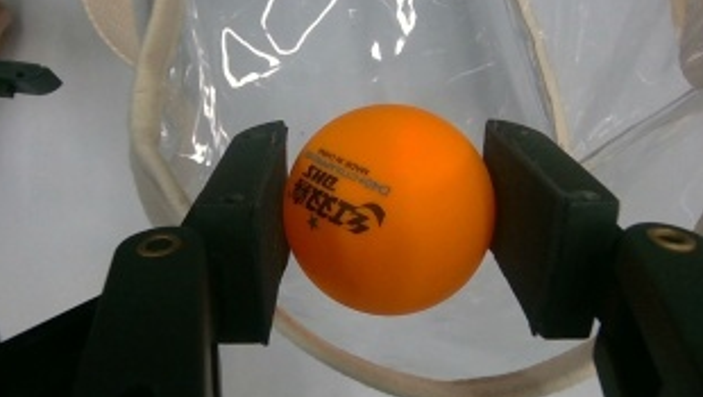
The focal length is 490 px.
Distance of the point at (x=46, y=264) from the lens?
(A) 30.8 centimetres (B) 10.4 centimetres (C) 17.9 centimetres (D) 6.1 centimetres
(A)
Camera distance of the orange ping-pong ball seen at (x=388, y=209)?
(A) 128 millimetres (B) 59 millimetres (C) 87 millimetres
(C)
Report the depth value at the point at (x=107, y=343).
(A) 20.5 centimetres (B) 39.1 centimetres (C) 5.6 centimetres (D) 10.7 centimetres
(C)
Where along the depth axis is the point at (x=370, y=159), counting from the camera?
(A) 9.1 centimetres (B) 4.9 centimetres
(A)
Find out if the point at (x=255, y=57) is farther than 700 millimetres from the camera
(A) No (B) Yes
(A)
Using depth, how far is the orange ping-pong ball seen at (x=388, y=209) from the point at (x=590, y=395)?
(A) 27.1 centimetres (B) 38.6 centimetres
(A)
